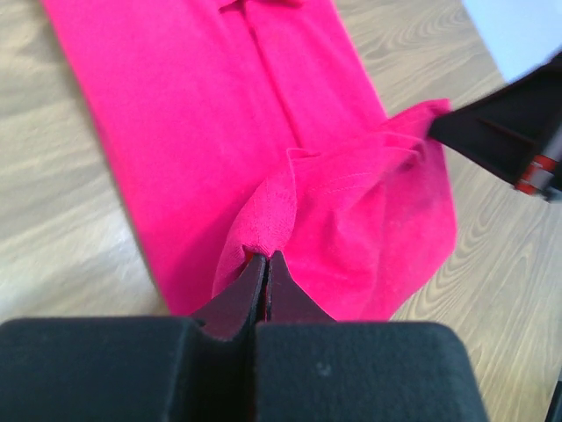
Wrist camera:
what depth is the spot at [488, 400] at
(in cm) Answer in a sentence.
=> It's about 30.4 cm away.
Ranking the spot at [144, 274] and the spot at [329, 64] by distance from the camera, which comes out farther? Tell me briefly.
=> the spot at [329, 64]
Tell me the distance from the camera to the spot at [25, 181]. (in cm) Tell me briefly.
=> Approximately 16.5 cm.
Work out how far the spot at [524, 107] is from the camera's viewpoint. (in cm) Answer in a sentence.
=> I'd estimate 19.3 cm.
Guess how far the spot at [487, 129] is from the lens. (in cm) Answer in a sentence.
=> It's 21.0 cm away.
